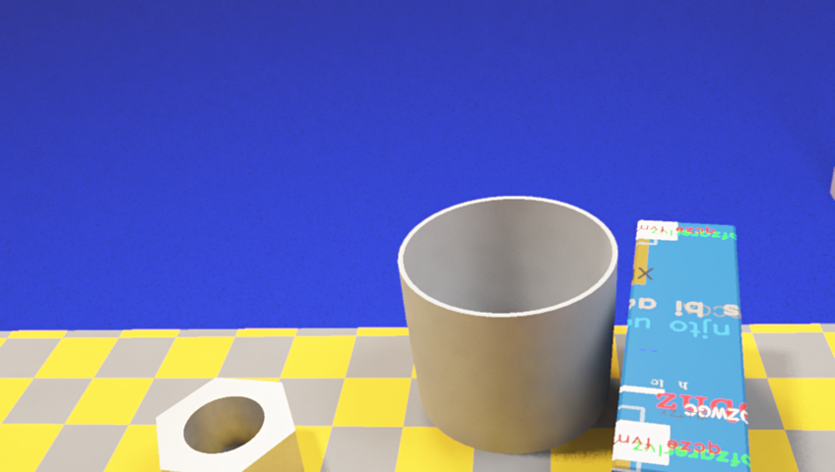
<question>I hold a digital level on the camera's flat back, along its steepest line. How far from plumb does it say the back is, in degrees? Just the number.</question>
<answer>32</answer>
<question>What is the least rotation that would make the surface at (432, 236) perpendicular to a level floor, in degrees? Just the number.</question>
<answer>0</answer>
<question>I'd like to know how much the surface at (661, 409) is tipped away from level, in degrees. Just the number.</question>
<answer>0</answer>
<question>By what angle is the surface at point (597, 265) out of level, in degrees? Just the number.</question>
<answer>89</answer>
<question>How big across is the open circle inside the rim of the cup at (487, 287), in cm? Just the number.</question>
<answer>6.2</answer>
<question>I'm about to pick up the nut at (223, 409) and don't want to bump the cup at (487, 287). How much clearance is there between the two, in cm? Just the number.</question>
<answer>4.1</answer>
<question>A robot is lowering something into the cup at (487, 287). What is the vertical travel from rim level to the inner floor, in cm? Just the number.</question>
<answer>4.8</answer>
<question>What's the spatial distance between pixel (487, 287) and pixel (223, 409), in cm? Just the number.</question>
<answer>9.9</answer>
